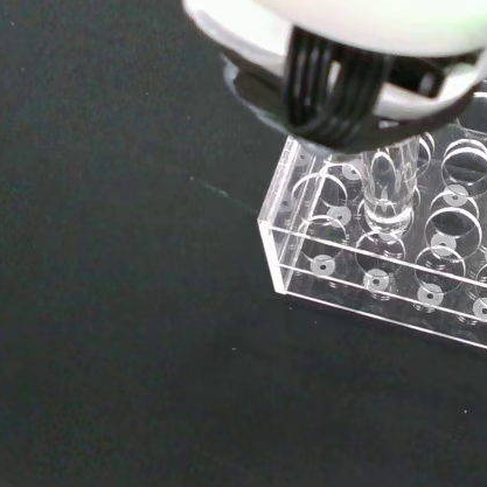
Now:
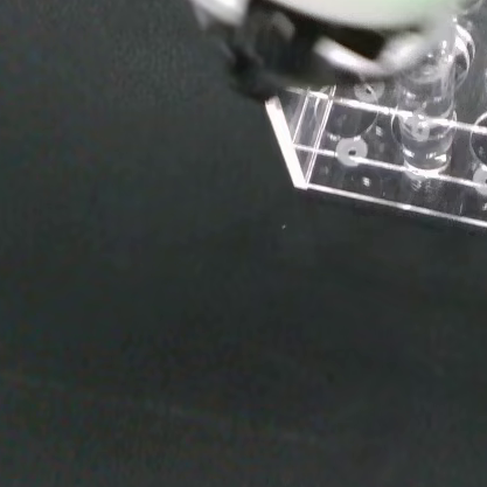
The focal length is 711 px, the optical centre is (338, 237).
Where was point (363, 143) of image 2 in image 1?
[332, 261]
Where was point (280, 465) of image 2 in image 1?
out of view
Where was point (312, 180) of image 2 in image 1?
[289, 289]
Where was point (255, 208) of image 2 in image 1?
[242, 313]
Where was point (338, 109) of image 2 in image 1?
[311, 233]
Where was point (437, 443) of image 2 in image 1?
out of view
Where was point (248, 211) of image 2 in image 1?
[237, 316]
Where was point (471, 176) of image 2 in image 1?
[416, 289]
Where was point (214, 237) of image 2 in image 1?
[208, 337]
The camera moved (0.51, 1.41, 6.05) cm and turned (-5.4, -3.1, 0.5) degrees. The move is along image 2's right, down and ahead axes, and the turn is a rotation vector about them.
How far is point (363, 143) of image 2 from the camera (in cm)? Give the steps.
Match in image 1: (332, 261)
Lens distortion: small
Corrected for the turn = (332, 261) rotated by (5.4, 3.1, -0.5) degrees = (370, 194)
Disparity in y = 194 - 143 = 51 px
Pixels from centre = 194 - 237 = -43 px
Depth = (focal length * move down - pixels from centre * move ahead) / disparity = (711 * 1.41 - (-43) * 6.05) / 51 = (1002.51 - (-260.15)) / 51 = 1262.66 / 51 = 24.8 cm
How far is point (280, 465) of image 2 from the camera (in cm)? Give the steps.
Match in image 1: out of view, so can't triangulate
Estimated depth: about 22.3 cm
